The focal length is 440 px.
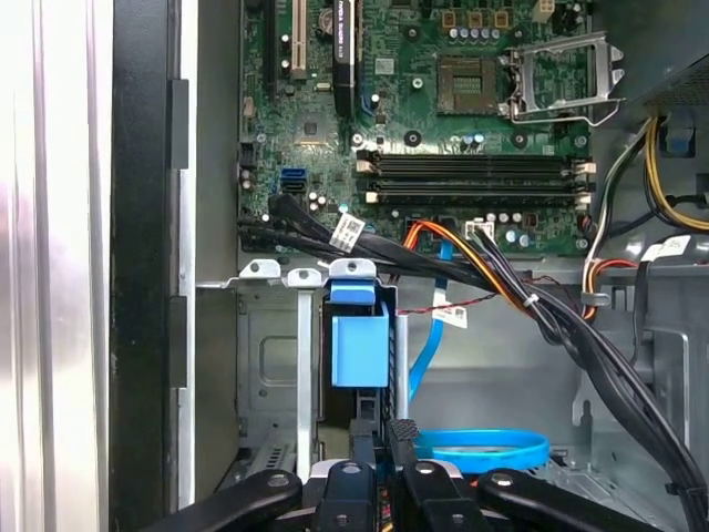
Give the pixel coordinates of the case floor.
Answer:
[486, 449]

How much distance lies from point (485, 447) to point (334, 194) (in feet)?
0.62

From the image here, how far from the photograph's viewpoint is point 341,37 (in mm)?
238

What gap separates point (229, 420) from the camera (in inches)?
11.35

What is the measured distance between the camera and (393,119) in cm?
30.7

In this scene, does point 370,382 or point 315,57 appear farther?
point 315,57

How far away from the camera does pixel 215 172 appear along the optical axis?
250mm

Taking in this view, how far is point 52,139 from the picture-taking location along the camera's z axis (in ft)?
1.06

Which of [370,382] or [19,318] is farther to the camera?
[19,318]

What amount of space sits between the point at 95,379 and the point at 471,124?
1.079 ft

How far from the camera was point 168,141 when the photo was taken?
0.15 m

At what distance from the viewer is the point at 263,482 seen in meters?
0.10

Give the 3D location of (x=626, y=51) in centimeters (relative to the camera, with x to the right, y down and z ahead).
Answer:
(17.5, -14.0, 27.8)

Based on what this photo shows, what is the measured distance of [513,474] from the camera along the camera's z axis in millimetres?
110

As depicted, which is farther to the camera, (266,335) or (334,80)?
(266,335)

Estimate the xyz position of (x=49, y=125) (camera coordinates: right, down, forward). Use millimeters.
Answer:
(-225, -108, 324)

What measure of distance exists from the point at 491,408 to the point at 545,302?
108 mm

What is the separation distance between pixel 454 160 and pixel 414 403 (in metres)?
0.18
